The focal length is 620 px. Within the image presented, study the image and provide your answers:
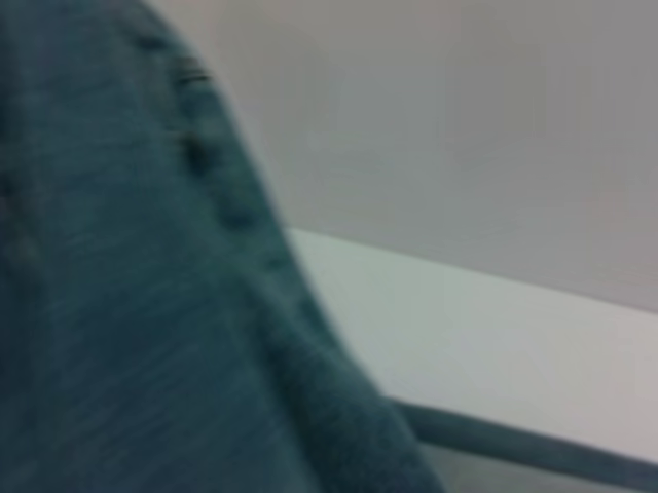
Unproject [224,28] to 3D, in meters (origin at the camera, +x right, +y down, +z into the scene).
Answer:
(-0.071, -0.139, 0.397)

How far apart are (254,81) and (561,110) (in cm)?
19.1

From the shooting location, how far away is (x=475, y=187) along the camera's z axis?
367 mm

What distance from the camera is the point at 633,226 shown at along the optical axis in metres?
0.33

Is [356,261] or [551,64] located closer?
[551,64]

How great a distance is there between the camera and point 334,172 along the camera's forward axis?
1.338 ft

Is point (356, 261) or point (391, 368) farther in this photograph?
point (356, 261)

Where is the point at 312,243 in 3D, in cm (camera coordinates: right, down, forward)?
(-1.7, -0.3, 43.0)

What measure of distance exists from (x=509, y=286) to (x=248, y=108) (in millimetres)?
204

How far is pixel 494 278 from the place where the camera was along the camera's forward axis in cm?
38.3

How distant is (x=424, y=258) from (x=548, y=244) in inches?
3.16

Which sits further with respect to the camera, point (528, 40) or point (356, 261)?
point (356, 261)

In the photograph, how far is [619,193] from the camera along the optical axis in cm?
32.9

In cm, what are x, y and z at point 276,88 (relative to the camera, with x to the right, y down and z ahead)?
(-3.8, -10.2, 39.9)

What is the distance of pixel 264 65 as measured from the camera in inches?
15.58

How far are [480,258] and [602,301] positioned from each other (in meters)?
0.07

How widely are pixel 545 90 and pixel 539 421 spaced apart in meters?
0.17

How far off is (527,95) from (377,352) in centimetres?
15.7

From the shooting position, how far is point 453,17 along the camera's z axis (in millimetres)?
331

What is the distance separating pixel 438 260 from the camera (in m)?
0.40

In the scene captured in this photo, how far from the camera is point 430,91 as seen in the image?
0.35 metres
